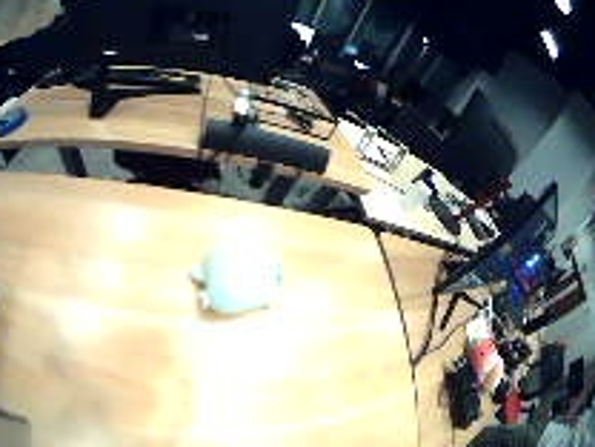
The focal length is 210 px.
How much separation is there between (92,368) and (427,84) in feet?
14.195

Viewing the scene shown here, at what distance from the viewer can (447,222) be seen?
995 millimetres

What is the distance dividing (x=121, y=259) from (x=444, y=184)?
1842 millimetres

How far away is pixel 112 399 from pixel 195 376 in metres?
0.127

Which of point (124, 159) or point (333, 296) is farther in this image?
point (124, 159)

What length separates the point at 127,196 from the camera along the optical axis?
1.137ft

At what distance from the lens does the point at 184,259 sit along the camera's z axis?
33.2 cm

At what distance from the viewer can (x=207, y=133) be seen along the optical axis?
39.6 cm

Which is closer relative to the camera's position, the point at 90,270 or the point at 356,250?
the point at 90,270

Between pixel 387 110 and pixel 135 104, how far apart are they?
306.9 centimetres

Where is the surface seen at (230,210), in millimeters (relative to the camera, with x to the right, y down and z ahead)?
(-140, -28, 438)

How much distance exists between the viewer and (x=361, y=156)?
0.959 meters

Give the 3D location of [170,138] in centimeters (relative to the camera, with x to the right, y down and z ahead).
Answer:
(-26.8, -18.9, 39.8)

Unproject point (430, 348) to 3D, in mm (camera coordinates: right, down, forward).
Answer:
(399, 344, 518)

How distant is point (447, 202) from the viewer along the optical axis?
1214 mm

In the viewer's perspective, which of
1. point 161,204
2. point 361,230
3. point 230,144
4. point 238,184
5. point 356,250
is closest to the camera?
point 161,204

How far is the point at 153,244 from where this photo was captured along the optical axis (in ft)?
1.046

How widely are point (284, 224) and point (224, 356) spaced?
0.293 m

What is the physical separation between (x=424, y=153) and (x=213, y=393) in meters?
3.195

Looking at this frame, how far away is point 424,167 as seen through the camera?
1.420m

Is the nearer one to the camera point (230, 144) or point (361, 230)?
point (230, 144)

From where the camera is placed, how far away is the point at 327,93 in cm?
237.5

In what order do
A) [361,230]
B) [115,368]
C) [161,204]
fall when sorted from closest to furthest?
1. [115,368]
2. [161,204]
3. [361,230]
